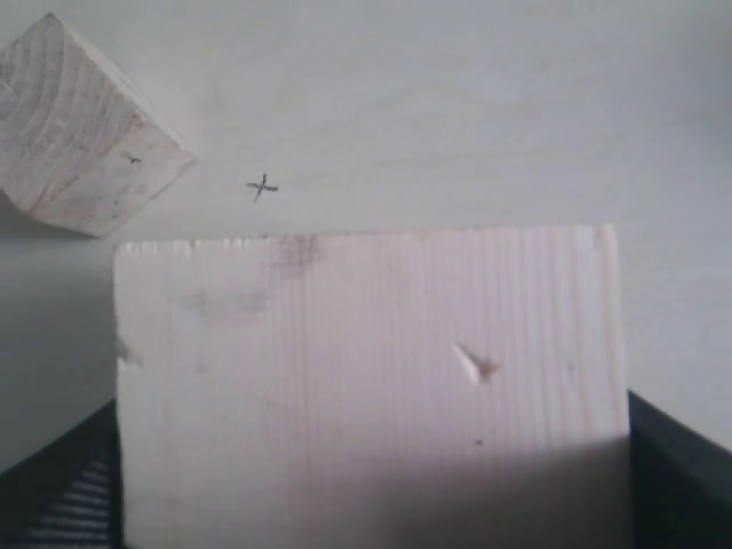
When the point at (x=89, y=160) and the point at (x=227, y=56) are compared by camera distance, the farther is the point at (x=227, y=56).
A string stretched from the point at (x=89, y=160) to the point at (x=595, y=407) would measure 128 mm.
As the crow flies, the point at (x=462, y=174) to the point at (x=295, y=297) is 114 mm.
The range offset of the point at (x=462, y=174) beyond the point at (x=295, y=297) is 102 mm.
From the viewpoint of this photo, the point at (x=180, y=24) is 189 mm away.
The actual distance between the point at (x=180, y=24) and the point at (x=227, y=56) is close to 20 mm.
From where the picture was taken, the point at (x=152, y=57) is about 188 mm away.
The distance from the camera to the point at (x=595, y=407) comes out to 77 mm.
